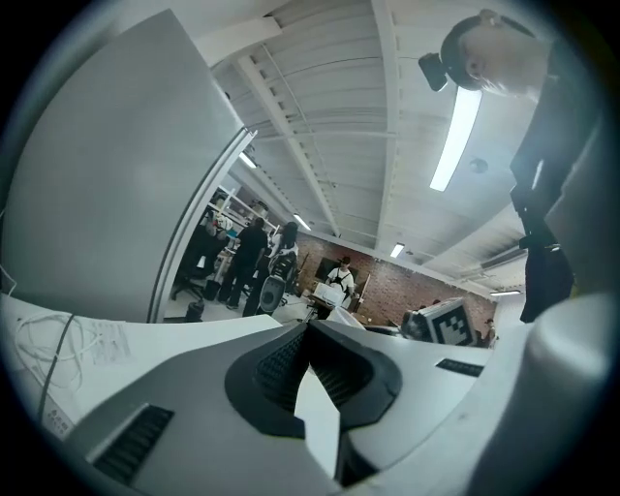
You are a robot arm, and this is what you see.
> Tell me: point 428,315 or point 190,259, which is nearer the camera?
Should be point 428,315.
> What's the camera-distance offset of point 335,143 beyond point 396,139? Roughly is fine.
It's 0.7 metres farther away.
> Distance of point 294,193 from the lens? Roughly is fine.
The depth is 4.1 metres.
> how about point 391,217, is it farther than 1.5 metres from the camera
yes
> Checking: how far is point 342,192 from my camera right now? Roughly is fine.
Around 3.1 metres.
